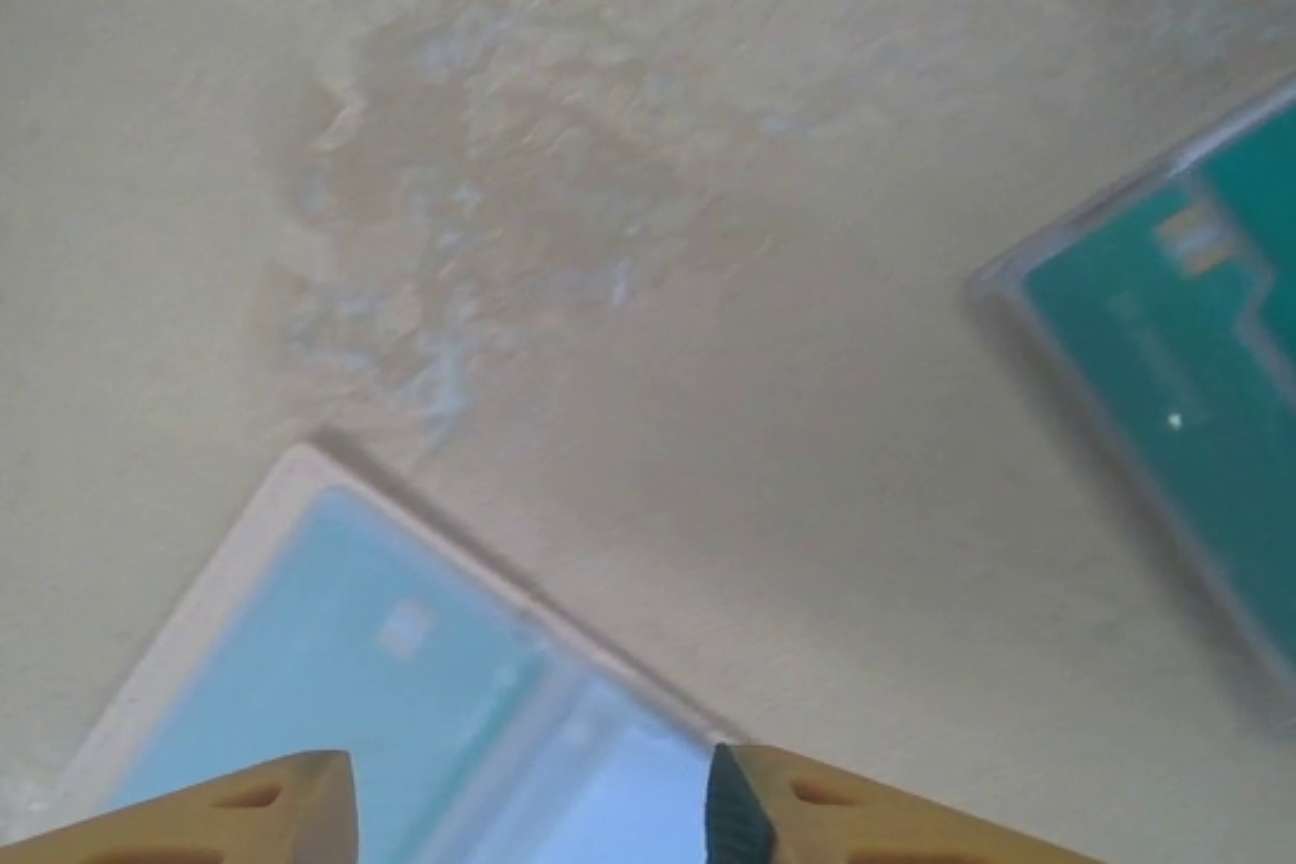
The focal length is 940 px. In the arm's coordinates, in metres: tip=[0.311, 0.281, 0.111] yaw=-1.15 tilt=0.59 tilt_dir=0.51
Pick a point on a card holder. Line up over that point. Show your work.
Card holder: at (418, 651)
Where the gripper would land: (569, 682)
Gap right in the image ≈ -0.031 m
Gap up in the image ≈ 0.006 m
Image right, in the arm's axes = (cos(yaw), sin(yaw)) = (cos(-1.15), sin(-1.15)) = (0.408, -0.913)
Image up, in the arm's axes = (-sin(yaw), cos(yaw)) = (0.913, 0.408)
Move = gap right · image right + gap up · image up = -0.031 · (0.408, -0.913) + 0.006 · (0.913, 0.408) = (-0.007, 0.031) m
New position = tip + move = (0.311, 0.281) + (-0.007, 0.031) = (0.304, 0.312) m
Length of the move = √((-0.007)² + 0.031²) = 0.032 m
Already lined up (within 0.02 m)? 0.032 ≥ 0.02, so no
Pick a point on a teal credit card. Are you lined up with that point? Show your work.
Teal credit card: at (1178, 321)
Where the gripper would land: (569, 682)
Gap right in the image ≈ 0.107 m
Gap up in the image ≈ 0.065 m
Image right, in the arm's axes = (cos(yaw), sin(yaw)) = (cos(-1.15), sin(-1.15)) = (0.408, -0.913)
Image up, in the arm's axes = (-sin(yaw), cos(yaw)) = (0.913, 0.408)
Move = gap right · image right + gap up · image up = 0.107 · (0.408, -0.913) + 0.065 · (0.913, 0.408) = (0.103, -0.071) m
New position = tip + move = (0.311, 0.281) + (0.103, -0.071) = (0.414, 0.210) m
Length of the move = √(0.103² + (-0.071)²) = 0.125 m
Lined up (within 0.02 m)? 0.125 ≥ 0.02, so no
